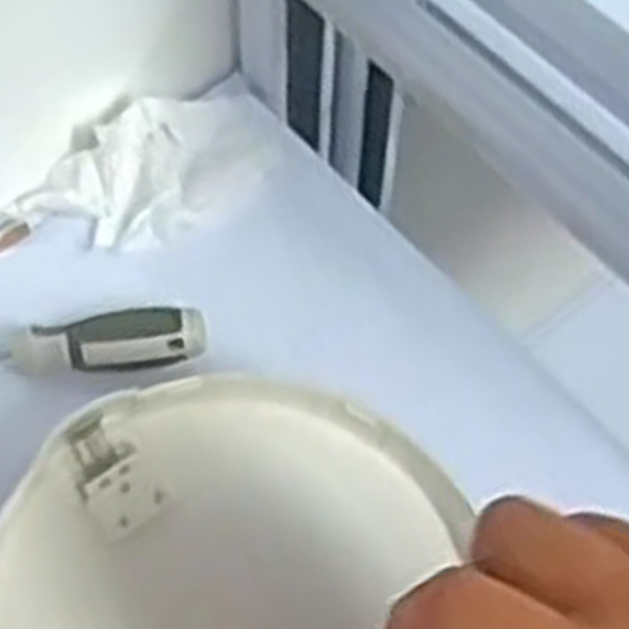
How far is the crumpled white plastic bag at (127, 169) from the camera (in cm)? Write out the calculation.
Edge pixels: (32, 231), (269, 112)
Actual size ~ 12.9 cm
Size in pixels = sqrt((269 - 32)**2 + (231 - 112)**2) = 265 px
Focal length ~ 1420 px
Depth = focal length * actual size / size in pixels = 1420 * 12.9 / 265 = 69.1 cm
